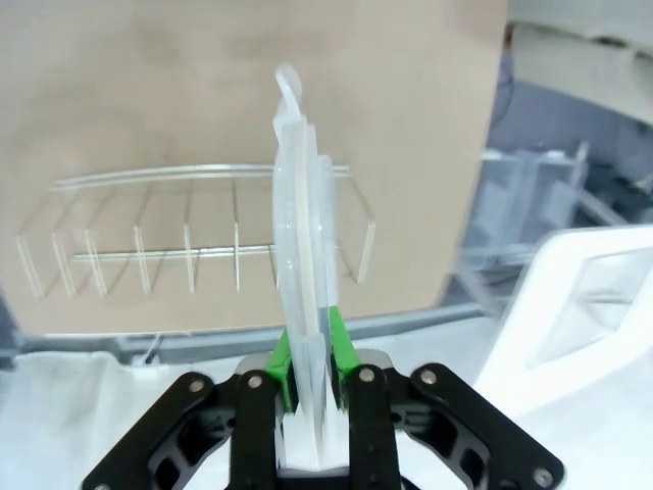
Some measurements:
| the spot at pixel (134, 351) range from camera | 60.1 in |
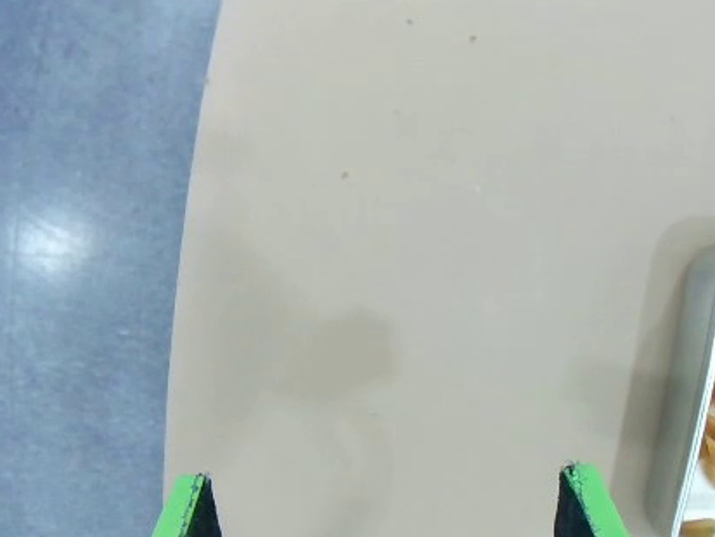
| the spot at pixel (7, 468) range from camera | 45.6 in |
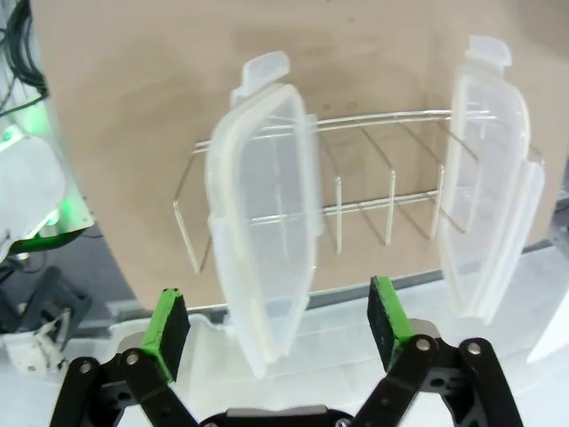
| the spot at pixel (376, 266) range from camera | 14.9 in |
